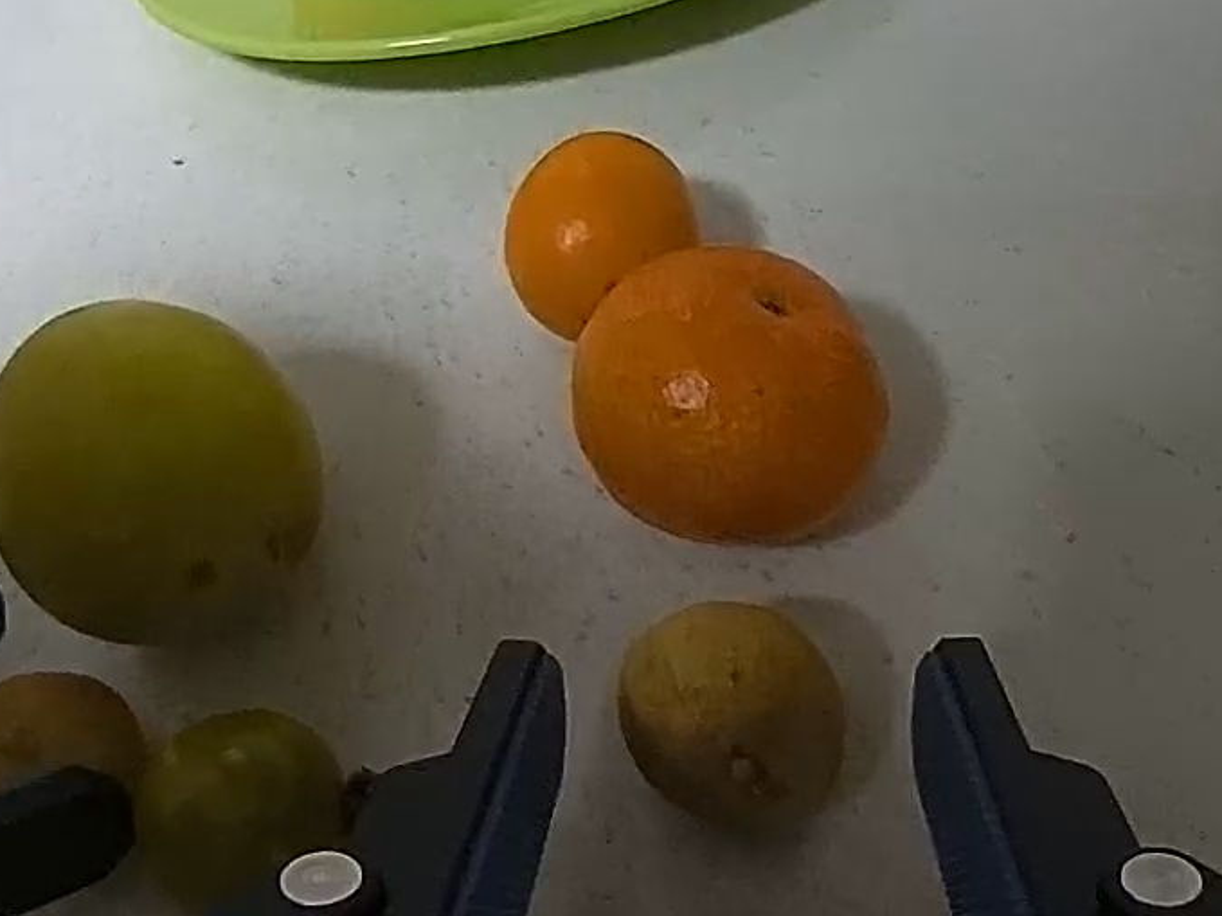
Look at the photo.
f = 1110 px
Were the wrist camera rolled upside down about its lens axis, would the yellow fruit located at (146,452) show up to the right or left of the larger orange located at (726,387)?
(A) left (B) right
B
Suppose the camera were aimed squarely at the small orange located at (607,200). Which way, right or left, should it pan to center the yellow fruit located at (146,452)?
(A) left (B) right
A
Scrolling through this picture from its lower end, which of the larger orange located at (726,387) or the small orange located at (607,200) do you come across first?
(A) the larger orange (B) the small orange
A
